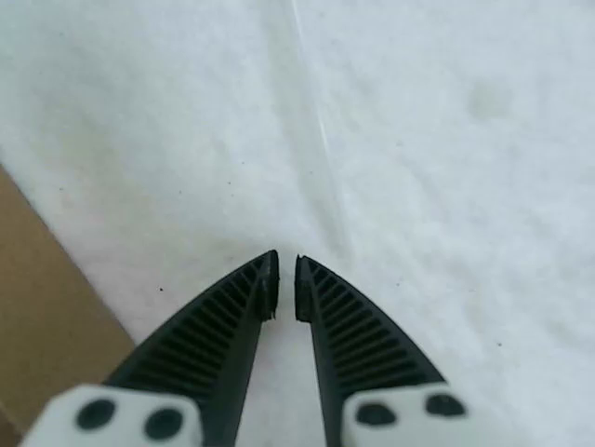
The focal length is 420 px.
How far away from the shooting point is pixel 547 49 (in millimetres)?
113

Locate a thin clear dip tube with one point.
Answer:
[320, 141]

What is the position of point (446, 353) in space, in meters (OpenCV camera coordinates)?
(0.050, 0.044, 0.138)

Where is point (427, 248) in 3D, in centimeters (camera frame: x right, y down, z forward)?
(4.2, 0.9, 13.1)

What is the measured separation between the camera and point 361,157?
0.128 metres

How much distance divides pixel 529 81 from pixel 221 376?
110mm

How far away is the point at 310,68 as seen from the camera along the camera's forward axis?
4.88 inches

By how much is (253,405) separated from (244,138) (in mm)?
95

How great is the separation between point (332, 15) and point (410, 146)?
0.043m

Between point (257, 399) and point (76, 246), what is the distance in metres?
0.084

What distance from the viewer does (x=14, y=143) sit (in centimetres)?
14.4

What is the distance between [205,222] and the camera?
5.51 inches

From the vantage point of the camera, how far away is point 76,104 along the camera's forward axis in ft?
0.452

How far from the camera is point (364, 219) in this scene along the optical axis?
132 mm

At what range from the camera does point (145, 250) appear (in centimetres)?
14.5
